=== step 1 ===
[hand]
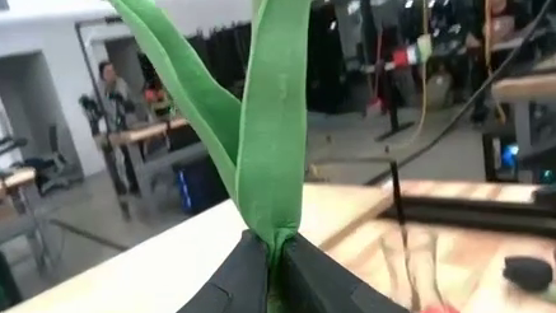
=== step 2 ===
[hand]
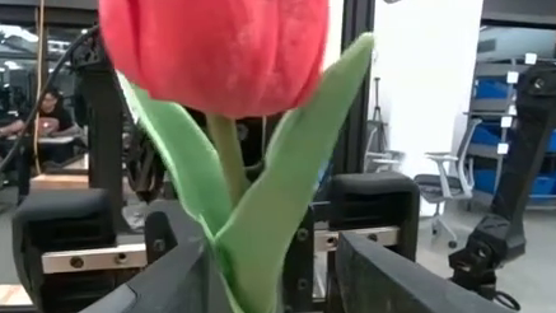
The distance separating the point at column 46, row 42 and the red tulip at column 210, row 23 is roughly 442 cm.
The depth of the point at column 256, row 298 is 11 cm.
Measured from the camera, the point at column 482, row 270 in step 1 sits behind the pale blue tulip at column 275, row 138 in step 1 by 43 cm.
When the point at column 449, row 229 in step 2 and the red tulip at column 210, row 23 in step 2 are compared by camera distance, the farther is the point at column 449, row 229 in step 2.
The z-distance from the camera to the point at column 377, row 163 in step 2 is 421 cm.
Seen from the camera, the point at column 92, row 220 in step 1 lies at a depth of 391 cm.
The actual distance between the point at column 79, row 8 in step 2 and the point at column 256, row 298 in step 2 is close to 439 cm.
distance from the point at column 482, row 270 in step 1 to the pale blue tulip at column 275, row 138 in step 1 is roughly 52 cm
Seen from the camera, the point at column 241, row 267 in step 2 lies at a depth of 10 cm.
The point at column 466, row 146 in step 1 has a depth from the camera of 350 cm.
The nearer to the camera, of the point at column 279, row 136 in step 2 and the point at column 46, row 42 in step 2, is the point at column 279, row 136 in step 2.
